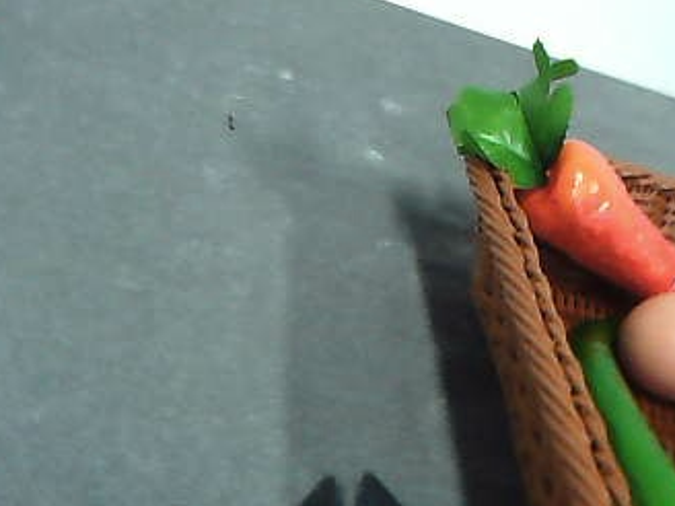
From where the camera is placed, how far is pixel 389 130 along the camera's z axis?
538 mm

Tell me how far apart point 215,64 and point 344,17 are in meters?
0.18

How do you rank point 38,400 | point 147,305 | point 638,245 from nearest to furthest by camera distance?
1. point 38,400
2. point 147,305
3. point 638,245

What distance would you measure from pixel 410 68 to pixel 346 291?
11.35 inches

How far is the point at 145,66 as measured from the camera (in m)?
0.49

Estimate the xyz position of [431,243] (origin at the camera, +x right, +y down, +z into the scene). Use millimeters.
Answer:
(45, -4, 443)

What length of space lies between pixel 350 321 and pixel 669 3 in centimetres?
52.4

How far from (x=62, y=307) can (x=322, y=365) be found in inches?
3.68

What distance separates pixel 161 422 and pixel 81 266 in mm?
79

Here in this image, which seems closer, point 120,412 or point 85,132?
point 120,412

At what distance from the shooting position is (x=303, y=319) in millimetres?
361

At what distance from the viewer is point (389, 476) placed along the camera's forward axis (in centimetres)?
30.6

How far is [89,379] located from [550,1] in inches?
22.63

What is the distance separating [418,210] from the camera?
1.533ft

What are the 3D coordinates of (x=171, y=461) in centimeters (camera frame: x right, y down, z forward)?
(-5.0, 6.3, 28.0)

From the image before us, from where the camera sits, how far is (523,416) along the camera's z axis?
11.74 inches

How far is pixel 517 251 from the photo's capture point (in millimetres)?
325

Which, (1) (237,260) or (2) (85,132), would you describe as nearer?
(1) (237,260)

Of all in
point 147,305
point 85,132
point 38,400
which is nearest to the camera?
point 38,400

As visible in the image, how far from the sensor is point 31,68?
449 mm

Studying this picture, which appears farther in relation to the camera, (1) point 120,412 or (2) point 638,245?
(2) point 638,245

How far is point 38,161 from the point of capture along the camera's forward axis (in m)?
0.39

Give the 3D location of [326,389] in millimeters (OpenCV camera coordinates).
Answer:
(-4, 49, 331)
